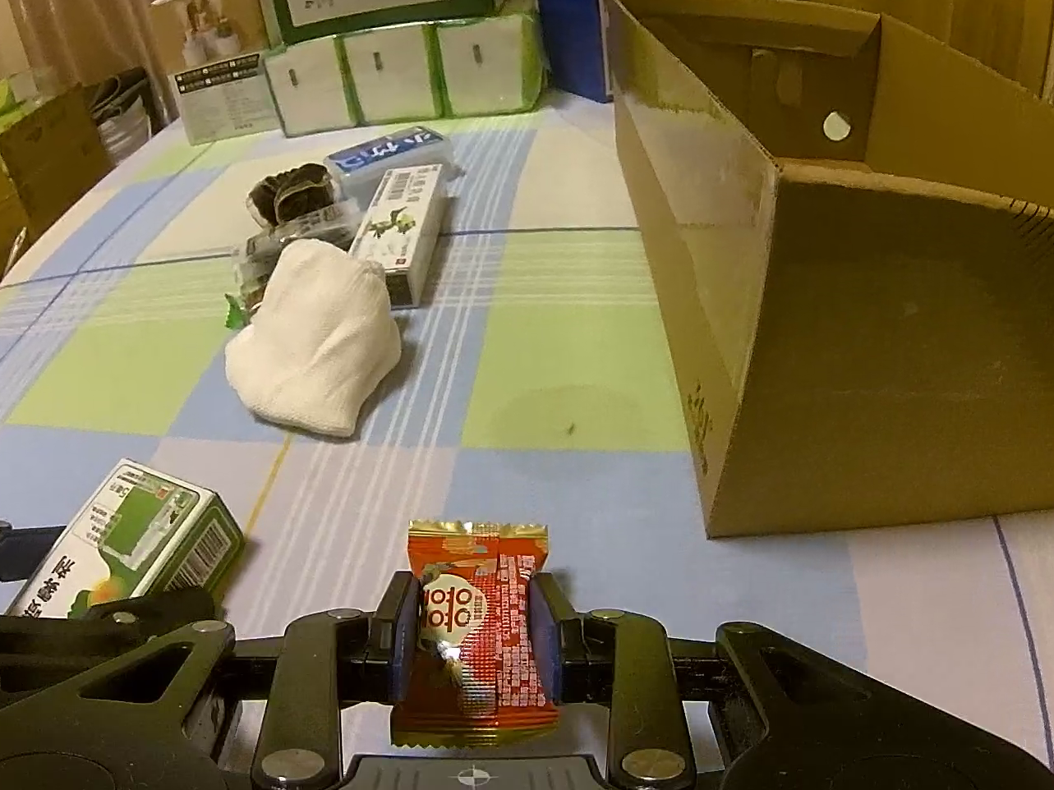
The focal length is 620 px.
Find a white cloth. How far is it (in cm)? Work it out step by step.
Location: (320, 341)
Endpoints: (272, 421), (365, 263)
Apparent size = √((365 − 272)² + (421 − 263)²) = 183 px
Actual size ≈ 8.2 cm
Depth = focal length × actual size ÷ apparent size = 620 × 8.2 ÷ 183 = 27.8 cm
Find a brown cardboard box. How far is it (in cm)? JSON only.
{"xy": [891, 248], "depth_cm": 11.1}
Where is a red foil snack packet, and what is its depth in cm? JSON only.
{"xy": [476, 689], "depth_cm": 13.1}
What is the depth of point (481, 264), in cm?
34.0
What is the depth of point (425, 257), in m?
0.329
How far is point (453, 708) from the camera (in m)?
0.128
